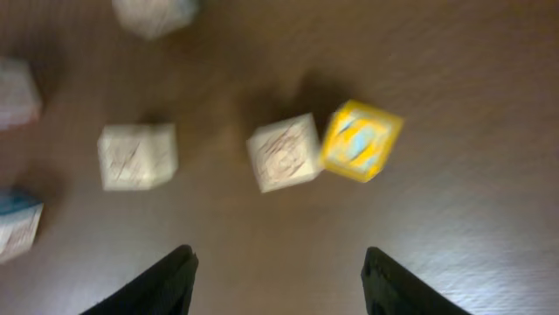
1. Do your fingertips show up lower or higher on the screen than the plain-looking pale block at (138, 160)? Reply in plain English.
In the picture, the fingertips appear lower than the plain-looking pale block at (138, 160).
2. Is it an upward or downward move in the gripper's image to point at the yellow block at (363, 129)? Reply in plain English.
Up.
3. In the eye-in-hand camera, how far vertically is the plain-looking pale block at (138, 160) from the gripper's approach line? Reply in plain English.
Offset is 3 mm up.
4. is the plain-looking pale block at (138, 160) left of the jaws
Yes.
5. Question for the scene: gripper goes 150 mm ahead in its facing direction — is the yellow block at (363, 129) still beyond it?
No.
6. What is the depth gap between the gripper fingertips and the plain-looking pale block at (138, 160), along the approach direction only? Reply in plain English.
It's 72 mm.
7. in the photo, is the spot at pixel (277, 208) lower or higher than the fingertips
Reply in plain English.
The spot at pixel (277, 208) is higher in the photo.
